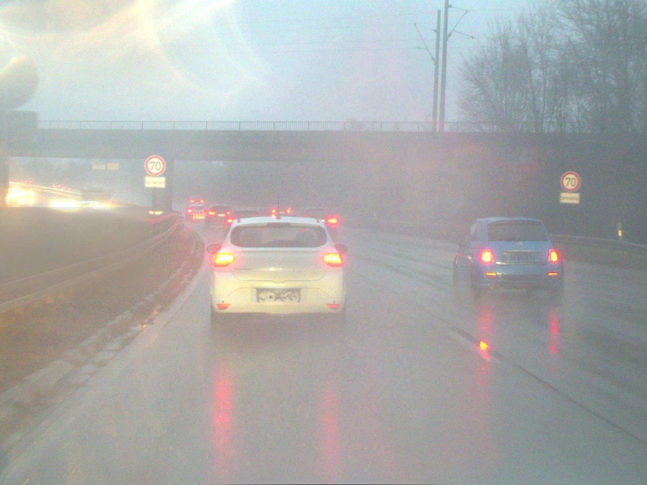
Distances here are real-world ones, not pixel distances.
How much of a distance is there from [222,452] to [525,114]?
36.0 m

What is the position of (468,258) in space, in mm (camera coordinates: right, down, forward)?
(2472, 271, 23570)

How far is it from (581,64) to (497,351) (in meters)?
28.3

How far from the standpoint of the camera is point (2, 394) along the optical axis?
36.2 feet

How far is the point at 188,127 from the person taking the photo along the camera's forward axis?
50.2 m

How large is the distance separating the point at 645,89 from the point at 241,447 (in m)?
36.5

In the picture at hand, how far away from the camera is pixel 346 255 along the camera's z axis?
53.9 ft

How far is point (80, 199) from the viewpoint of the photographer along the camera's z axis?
49.7 m

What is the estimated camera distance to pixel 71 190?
49781 millimetres

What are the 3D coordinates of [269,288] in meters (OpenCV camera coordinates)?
(-0.63, 0.54, 16.29)

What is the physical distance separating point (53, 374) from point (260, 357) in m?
4.27

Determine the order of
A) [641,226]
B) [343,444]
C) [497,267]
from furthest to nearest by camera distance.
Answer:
[641,226]
[497,267]
[343,444]

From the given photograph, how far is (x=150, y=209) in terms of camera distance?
50.3m

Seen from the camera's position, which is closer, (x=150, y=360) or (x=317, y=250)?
(x=317, y=250)

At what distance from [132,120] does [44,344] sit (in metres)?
35.7

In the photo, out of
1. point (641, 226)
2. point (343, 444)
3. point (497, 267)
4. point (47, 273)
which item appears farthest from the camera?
point (641, 226)

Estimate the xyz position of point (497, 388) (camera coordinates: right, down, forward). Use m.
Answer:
(2.94, 2.46, 23.49)

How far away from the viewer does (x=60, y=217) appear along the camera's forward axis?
49.7 metres

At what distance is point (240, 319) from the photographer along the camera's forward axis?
16.3 meters

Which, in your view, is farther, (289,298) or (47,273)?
(47,273)

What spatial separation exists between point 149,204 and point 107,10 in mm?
7055

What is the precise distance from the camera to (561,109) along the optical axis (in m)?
50.2

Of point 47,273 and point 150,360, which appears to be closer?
point 47,273
